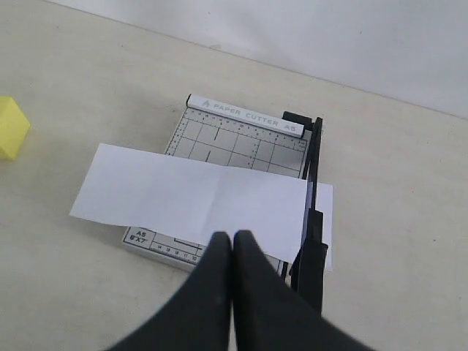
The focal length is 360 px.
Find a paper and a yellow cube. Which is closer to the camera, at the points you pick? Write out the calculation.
Paper: pixel (184, 199), depth ≈ 43.2 cm
Yellow cube: pixel (15, 126), depth ≈ 47.8 cm
Comparison: 43.2 < 47.8
Closer to the camera: paper
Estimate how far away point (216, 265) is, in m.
0.093
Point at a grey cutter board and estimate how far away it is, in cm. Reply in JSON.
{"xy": [207, 137], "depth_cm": 48.0}
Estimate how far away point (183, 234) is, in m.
0.410
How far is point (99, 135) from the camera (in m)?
0.513
